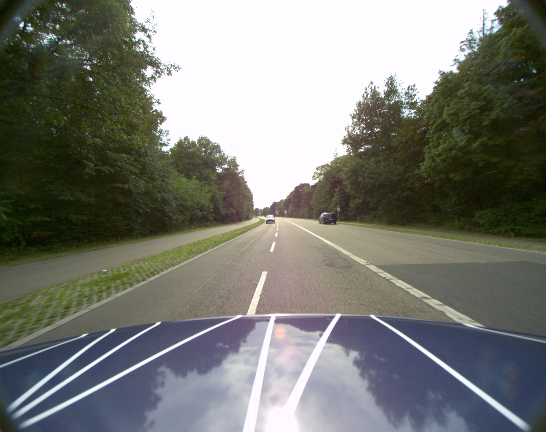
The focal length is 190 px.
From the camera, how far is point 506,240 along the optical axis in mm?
10944

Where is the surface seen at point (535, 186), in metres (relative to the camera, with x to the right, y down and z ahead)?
(15.99, -1.93, 11.74)

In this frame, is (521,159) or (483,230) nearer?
(521,159)

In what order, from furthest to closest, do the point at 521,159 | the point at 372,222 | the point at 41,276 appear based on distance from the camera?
the point at 372,222 → the point at 521,159 → the point at 41,276

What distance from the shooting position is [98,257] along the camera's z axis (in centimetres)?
840

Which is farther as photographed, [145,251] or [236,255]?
[145,251]

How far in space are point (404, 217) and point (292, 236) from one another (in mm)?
15823

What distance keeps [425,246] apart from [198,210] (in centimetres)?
2494

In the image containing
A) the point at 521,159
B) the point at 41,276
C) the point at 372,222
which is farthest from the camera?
the point at 372,222

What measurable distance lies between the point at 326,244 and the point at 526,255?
22.7ft

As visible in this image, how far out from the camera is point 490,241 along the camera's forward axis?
1032cm

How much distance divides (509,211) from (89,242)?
26.0 m

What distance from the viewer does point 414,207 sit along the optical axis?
2211 centimetres

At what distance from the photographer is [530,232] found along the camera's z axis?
10.8 m

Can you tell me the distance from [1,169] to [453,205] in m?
30.1

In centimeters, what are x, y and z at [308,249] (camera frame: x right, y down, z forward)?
(162, 147, 896)

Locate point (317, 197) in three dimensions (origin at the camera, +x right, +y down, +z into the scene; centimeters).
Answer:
(1377, -651, 6043)

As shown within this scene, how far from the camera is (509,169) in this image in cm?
1167

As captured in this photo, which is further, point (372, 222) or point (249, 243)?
point (372, 222)

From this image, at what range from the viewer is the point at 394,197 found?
22.1 metres

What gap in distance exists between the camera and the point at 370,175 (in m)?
23.5

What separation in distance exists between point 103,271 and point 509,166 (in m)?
19.8

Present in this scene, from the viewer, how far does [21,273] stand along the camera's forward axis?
6.08 meters
